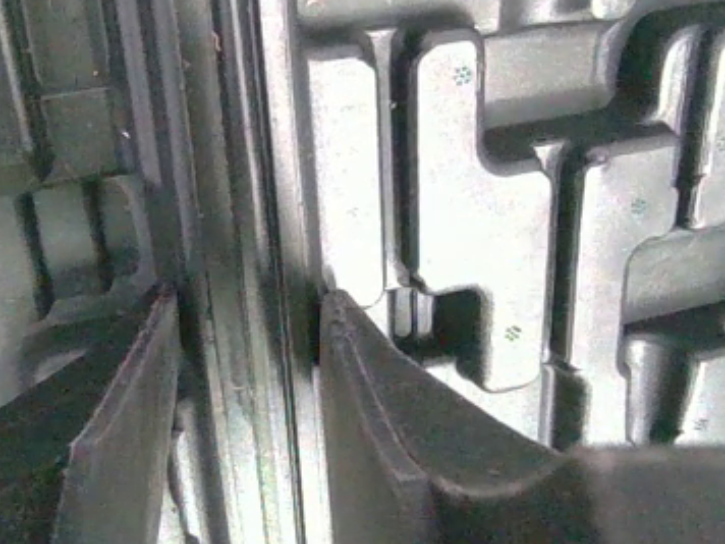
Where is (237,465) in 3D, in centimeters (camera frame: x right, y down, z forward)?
(-2.5, 3.7, 15.5)

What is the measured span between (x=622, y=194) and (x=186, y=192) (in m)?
0.091

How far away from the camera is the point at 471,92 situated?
0.147 meters

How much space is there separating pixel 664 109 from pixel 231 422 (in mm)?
109

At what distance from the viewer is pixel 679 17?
167mm

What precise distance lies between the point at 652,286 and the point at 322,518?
0.310 ft

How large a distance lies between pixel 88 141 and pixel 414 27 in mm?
61

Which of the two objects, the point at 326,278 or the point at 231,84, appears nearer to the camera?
the point at 231,84

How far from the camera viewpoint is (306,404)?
155 mm

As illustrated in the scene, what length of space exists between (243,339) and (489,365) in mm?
56

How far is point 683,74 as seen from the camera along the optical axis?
0.554 feet

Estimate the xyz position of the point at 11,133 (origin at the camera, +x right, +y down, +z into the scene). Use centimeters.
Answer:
(-5.6, -2.2, 12.0)

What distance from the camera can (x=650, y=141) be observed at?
16.8cm

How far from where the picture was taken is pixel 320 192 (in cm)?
14.1

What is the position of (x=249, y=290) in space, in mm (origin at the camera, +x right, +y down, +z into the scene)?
(-20, 3, 141)

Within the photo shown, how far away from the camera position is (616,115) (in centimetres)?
17.1

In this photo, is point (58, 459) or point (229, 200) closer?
point (58, 459)

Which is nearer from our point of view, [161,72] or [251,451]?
[161,72]

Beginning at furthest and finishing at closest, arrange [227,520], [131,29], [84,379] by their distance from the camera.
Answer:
[227,520]
[131,29]
[84,379]

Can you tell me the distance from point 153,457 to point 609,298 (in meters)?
0.111

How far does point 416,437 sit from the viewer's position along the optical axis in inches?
3.27

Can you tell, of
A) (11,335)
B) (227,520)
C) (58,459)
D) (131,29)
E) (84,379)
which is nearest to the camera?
(58,459)

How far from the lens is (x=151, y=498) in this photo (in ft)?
0.359
